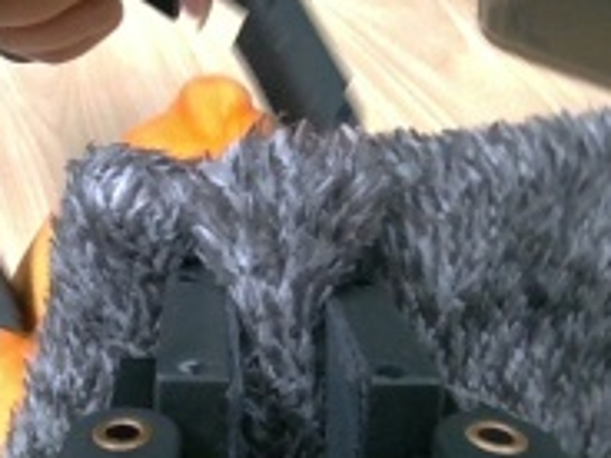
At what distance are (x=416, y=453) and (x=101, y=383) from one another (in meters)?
0.040

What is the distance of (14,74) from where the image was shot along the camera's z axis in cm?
35.6

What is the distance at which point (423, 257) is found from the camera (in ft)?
0.314

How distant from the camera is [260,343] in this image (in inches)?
3.39

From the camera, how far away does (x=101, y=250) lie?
0.287 ft

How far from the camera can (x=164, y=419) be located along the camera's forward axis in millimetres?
68

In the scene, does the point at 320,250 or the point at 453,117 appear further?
the point at 453,117

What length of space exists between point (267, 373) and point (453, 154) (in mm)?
37

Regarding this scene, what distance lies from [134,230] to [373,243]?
30 millimetres

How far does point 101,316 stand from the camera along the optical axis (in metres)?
0.088

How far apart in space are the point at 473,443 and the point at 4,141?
0.305 meters

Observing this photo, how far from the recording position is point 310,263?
0.088 metres

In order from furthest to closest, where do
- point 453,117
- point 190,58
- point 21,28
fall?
point 190,58 > point 453,117 > point 21,28

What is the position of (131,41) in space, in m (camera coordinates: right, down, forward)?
(-0.090, -0.096, 0.367)

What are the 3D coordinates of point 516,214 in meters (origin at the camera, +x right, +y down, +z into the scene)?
(0.026, -0.002, 0.097)

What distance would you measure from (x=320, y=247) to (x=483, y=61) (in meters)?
0.270

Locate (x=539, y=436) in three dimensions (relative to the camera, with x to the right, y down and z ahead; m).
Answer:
(0.022, 0.020, 0.073)

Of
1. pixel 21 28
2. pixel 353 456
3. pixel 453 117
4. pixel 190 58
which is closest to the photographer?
pixel 353 456

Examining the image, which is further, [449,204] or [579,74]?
[579,74]

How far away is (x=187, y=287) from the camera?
88 mm

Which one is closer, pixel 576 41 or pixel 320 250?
pixel 320 250

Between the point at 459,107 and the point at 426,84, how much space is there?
2.0 centimetres

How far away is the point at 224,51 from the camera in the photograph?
356 mm
